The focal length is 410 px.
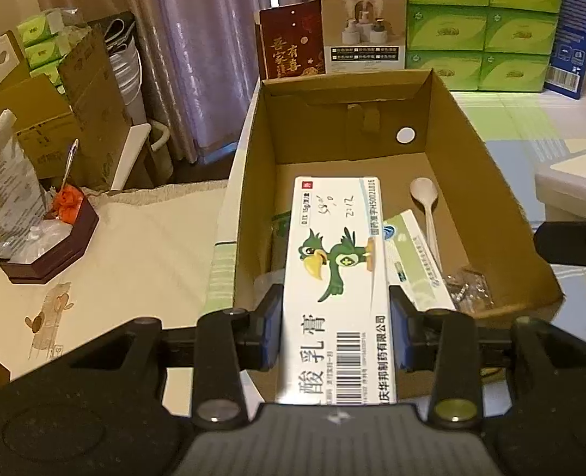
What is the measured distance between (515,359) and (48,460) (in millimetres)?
95

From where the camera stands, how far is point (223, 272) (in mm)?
431

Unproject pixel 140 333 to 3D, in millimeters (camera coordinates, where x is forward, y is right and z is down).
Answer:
(91, -37, 23)

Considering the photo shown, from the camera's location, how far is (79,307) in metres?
0.76

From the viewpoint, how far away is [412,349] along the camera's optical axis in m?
0.10

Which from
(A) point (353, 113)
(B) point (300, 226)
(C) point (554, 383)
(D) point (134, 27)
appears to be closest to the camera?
(C) point (554, 383)

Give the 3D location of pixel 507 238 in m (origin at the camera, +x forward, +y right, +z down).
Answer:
(0.291, 0.170, 0.003)

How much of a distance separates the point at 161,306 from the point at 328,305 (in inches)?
26.30

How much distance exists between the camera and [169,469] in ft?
0.17

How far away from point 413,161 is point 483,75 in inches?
9.82

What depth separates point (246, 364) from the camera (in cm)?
10.6

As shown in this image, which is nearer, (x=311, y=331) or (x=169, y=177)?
(x=311, y=331)

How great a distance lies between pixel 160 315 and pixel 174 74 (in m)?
1.16

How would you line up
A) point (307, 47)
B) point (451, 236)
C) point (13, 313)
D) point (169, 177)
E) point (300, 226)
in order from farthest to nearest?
1. point (169, 177)
2. point (13, 313)
3. point (307, 47)
4. point (451, 236)
5. point (300, 226)

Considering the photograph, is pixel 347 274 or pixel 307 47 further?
pixel 307 47

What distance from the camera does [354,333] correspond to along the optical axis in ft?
0.43

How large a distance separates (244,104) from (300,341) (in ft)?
5.66

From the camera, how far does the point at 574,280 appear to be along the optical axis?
0.35 m

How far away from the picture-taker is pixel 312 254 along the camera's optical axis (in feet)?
0.49

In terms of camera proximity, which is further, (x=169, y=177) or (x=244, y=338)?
(x=169, y=177)

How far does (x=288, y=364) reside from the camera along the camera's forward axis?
126mm

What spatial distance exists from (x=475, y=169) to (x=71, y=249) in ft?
2.76

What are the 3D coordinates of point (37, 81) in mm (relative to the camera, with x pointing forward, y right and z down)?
(817, -654, -365)
